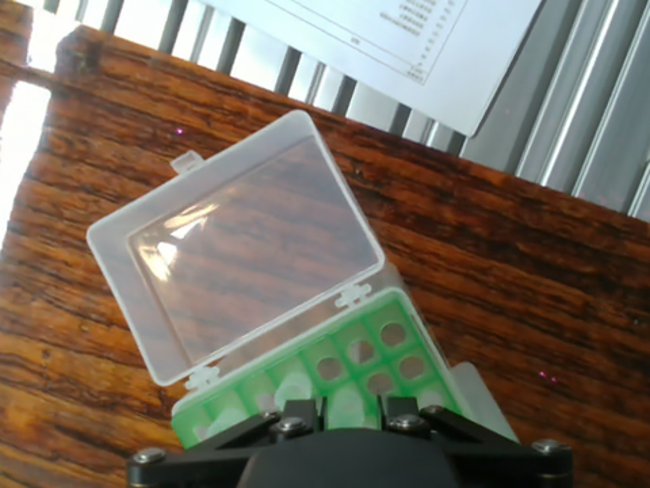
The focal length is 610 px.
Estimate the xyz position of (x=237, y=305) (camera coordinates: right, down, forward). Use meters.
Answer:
(-0.058, 0.041, 0.410)

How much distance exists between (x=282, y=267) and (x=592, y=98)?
9.06 inches

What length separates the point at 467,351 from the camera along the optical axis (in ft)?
1.347

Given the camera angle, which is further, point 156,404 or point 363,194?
point 156,404

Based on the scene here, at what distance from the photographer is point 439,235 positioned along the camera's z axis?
403 millimetres

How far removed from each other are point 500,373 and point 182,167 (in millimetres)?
251

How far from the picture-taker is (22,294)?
433 mm

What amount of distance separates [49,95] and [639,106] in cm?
38.4

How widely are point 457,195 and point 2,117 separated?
305 mm

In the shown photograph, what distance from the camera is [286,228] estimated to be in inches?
15.98

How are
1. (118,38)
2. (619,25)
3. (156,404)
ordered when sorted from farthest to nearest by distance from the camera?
(156,404)
(118,38)
(619,25)

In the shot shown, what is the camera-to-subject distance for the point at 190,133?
0.409 meters

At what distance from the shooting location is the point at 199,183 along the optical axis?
0.319 metres

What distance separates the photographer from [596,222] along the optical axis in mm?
393

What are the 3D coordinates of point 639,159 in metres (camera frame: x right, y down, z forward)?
(0.205, -0.055, 0.388)

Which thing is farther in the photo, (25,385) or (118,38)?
(25,385)

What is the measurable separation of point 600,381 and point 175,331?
278 millimetres

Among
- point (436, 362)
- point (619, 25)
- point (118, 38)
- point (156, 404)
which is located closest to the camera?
point (436, 362)

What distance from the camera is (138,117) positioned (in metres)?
0.411

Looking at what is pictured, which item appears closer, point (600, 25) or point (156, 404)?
point (600, 25)

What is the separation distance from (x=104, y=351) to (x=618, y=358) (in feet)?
1.142

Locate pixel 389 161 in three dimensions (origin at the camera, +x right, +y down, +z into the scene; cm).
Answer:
(4.2, -5.4, 40.0)

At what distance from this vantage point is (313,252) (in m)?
0.408
